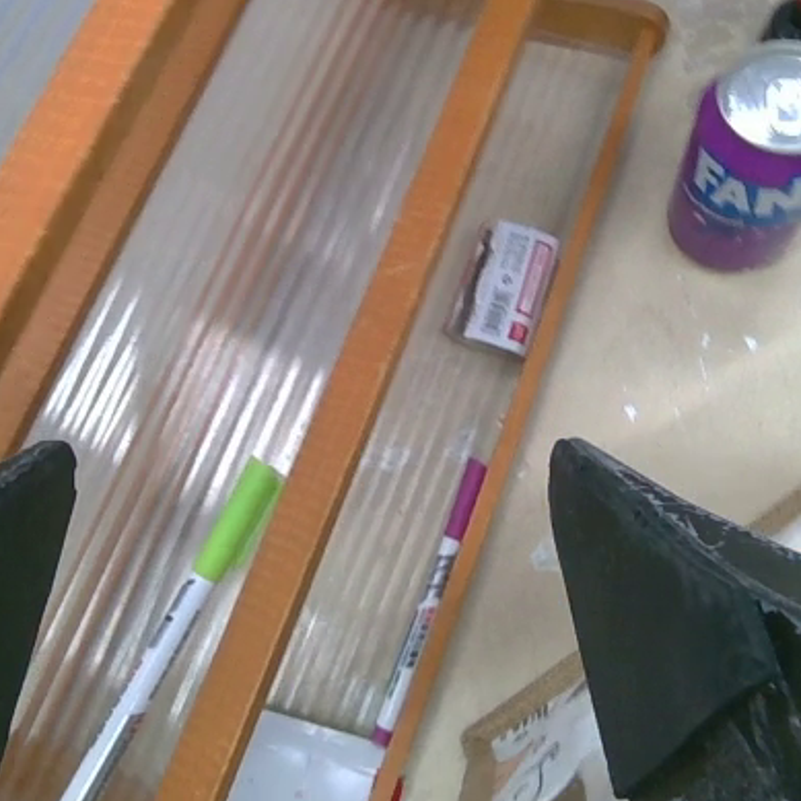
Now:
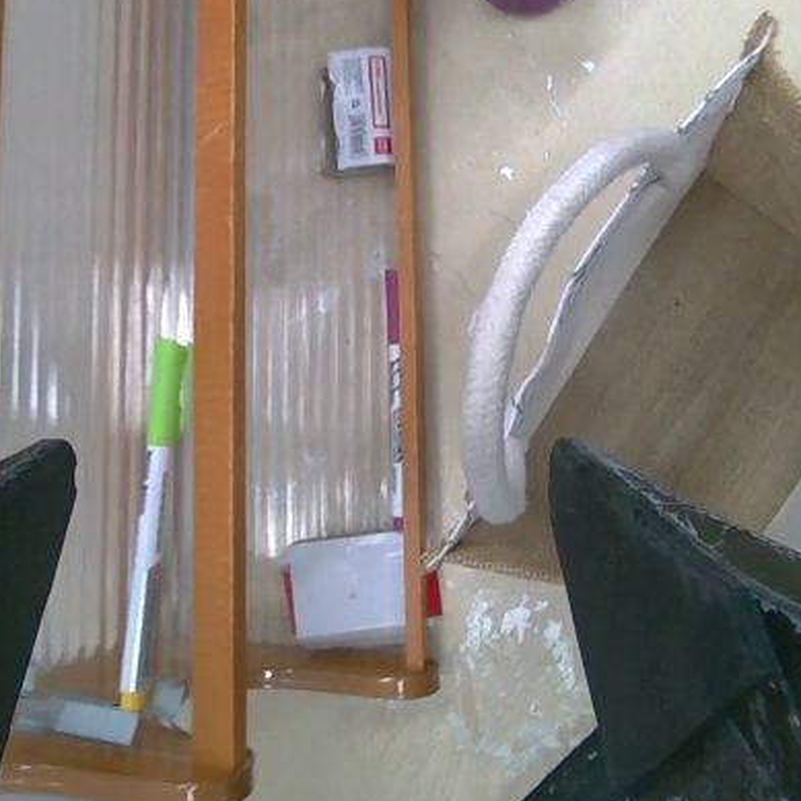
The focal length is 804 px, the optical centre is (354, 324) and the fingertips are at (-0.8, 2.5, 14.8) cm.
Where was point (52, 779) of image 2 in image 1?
out of view
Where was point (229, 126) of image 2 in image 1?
[419, 270]
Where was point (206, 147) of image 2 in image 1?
[386, 280]
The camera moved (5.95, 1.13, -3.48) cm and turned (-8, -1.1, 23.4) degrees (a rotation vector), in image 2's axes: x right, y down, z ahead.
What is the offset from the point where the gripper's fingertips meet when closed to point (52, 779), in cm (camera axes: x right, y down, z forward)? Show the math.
In image 1: out of view, so can't triangulate
Depth by eye ≈ 27.5 cm
Right of the camera ≈ -10.5 cm
Down from the camera ≈ 15.8 cm
From the fingertips = (right, down, depth) - fingertips = (-10.5, 15.8, 27.5) - (-0.8, 2.5, 14.8) = (-9.7, 13.3, 12.7) cm
Between the fingers? no
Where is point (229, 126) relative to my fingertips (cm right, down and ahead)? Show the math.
In image 1: (419, 270)
Lens distortion: small
Corrected for the turn = (419, 270) rotated by (8, 1.1, -23.4) degrees = (385, 133)
Parallax in x = 385 - 229 = 156 px
Pixels from centre = 385 - 354 = 31 px
Depth = (focal length × move right - pixels from centre × move ahead) / parallax = (804 × 5.95 - 31 × (-3.48)) / 156 = (4783.8 - (-107.88)) / 156 = 4891.68 / 156 = 31.4 cm
Right of the camera = (x - centre x) × depth / focal length = (229 - 354) × 31.4 / 804 = -4.9 cm
Down from the camera = (y - centre y) × depth / focal length = (126 - 324) × 31.4 / 804 = -7.7 cm
From the fingertips = (right, down, depth) - fingertips = (-4.9, -7.7, 31.4) - (-0.8, 2.5, 14.8) = (-4.1, -10.2, 16.6) cm
Between the fingers? no
